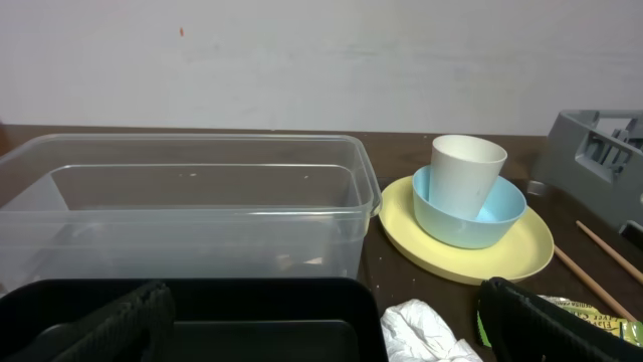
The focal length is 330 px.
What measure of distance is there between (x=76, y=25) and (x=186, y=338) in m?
0.539

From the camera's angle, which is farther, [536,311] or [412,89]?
[412,89]

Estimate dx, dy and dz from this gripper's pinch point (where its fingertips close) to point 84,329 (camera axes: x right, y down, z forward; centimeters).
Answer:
(-4.7, -0.4, -3.0)

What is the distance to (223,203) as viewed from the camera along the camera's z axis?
1.249 feet

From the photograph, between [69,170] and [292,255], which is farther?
[69,170]

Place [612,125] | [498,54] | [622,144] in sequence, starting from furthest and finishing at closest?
[498,54], [612,125], [622,144]

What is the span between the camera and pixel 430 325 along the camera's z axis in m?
0.234

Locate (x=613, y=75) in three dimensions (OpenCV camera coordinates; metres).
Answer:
(0.523, -0.192, 0.583)

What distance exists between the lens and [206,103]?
23.16 inches

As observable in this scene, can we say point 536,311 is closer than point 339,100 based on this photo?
Yes

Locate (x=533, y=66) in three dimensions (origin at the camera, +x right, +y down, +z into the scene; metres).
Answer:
(0.371, -0.204, 0.571)

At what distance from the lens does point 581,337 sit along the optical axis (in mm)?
60

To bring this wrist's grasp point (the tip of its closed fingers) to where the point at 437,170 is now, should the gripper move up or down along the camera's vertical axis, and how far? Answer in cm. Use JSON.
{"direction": "up", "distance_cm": 4.7}

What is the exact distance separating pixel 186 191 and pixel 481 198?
1.076ft

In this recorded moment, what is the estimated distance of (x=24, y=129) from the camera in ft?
1.896

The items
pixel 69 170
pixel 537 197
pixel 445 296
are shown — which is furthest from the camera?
pixel 537 197

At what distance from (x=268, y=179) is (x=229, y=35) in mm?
305

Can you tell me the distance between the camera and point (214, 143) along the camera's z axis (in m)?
0.335

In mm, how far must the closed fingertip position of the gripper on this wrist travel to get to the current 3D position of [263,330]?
194

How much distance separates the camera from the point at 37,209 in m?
0.305

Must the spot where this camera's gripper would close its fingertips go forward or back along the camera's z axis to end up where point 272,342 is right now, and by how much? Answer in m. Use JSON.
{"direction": "forward", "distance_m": 0.158}

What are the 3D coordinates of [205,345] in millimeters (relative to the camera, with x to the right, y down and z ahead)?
(-91, 126, 249)

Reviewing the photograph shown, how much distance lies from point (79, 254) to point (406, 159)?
440 millimetres

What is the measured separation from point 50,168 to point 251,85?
1.084ft

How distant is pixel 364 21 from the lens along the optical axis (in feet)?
1.726

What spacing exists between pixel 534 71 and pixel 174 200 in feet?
2.043

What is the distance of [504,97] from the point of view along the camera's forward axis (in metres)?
0.597
